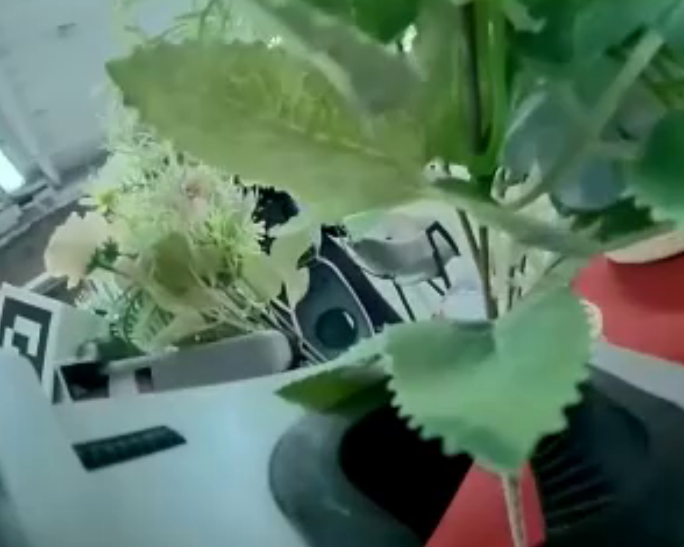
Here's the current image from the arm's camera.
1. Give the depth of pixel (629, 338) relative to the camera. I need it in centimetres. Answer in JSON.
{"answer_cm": 27.2}
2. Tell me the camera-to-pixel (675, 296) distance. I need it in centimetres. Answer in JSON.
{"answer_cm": 25.3}
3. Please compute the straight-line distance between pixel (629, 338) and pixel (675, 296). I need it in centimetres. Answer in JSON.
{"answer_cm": 6.8}
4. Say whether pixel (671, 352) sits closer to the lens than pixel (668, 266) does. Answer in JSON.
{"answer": true}
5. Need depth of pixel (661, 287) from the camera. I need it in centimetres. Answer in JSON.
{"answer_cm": 27.7}
